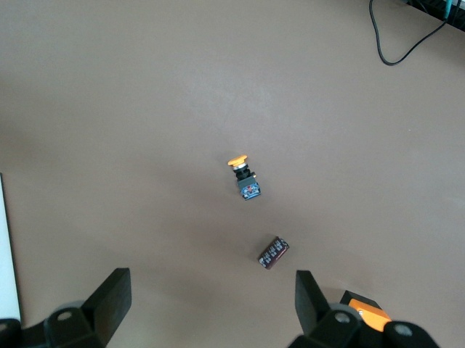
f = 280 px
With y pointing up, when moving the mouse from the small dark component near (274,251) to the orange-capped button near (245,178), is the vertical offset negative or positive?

Positive

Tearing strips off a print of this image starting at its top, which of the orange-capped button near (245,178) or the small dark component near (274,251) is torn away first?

The orange-capped button

